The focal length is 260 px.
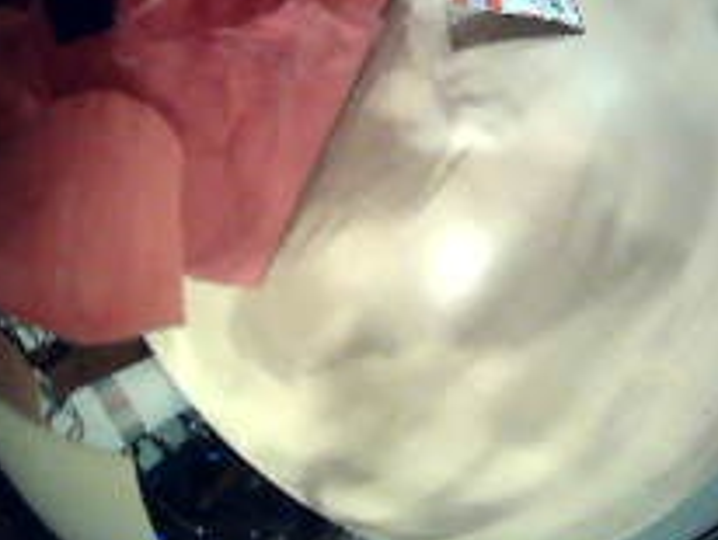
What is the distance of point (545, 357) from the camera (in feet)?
0.452

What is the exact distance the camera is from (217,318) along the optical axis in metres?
0.241

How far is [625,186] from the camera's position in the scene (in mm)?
93

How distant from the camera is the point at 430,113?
4.84 inches

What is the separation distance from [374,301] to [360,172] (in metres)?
0.081

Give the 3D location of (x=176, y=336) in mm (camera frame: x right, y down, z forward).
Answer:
(-222, 92, 292)

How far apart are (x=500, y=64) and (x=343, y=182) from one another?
0.118m

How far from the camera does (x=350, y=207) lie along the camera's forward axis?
6.20 inches

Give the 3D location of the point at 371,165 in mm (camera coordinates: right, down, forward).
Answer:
(6, -61, 145)

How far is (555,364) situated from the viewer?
5.37 inches

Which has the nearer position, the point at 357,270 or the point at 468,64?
the point at 468,64

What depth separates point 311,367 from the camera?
0.679 ft

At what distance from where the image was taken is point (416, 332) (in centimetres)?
16.4

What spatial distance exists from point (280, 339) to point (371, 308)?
8.7 centimetres

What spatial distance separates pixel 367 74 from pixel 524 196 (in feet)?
0.388

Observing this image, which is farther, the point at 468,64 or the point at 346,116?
the point at 346,116

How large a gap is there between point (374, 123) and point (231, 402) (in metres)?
0.316

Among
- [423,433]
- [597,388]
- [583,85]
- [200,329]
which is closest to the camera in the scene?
[583,85]

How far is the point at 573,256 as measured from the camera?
0.381 feet

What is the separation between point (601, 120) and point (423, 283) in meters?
0.140

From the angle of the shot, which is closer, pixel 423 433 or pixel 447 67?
pixel 447 67

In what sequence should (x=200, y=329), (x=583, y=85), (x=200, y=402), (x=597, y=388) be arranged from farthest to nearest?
(x=200, y=402), (x=200, y=329), (x=597, y=388), (x=583, y=85)

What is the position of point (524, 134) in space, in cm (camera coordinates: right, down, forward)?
(8.8, -6.8, 10.8)
